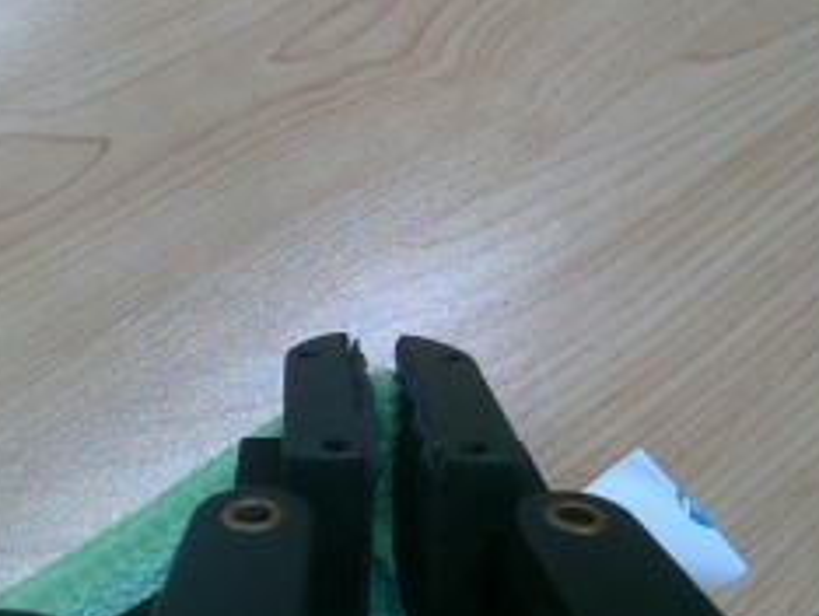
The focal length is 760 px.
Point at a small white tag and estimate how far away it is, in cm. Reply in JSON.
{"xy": [635, 484], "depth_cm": 12.8}
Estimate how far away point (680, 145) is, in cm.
15.6
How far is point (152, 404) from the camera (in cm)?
12.3
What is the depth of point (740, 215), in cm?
15.2
